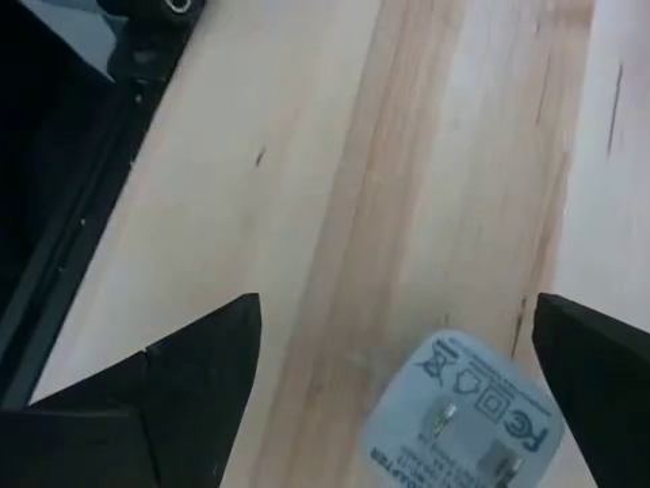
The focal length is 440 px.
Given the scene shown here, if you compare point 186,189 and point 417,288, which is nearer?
point 417,288

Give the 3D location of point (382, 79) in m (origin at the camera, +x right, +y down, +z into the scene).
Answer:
(0.020, -0.058, 0.153)

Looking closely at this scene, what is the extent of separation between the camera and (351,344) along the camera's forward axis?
0.428 feet

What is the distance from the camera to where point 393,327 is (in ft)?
0.425

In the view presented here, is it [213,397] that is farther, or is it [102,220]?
[102,220]

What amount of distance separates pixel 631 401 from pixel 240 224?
0.377ft

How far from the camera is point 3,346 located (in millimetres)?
148

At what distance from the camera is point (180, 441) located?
71 millimetres

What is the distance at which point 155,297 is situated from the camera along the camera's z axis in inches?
5.69

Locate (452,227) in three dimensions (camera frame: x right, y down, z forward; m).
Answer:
(0.040, -0.005, 0.135)

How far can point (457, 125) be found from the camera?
0.470 ft

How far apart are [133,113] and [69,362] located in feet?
0.286

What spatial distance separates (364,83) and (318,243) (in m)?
0.060

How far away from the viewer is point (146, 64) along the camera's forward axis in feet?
0.551

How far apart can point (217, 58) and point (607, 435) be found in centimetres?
16.6

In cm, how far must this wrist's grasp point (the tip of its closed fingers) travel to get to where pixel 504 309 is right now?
3.7

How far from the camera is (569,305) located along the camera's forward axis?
0.096 metres

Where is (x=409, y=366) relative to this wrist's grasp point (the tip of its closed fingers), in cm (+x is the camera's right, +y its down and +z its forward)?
(-0.3, 0.7, -1.9)

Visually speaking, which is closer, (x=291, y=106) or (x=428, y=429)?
(x=428, y=429)

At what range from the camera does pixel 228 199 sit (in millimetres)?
150

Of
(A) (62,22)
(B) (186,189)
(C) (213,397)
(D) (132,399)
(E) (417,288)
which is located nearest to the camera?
(D) (132,399)

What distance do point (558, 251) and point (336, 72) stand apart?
0.315 ft

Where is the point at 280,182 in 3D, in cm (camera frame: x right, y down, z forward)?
(-1.4, -2.0, 14.8)

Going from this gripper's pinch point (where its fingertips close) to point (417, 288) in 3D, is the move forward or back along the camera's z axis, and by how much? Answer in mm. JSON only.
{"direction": "forward", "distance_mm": 24}

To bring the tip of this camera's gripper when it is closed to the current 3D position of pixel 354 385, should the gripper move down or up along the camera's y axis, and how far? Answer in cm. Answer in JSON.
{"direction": "down", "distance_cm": 2.3}

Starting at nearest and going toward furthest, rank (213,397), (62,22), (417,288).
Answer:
(213,397) → (417,288) → (62,22)
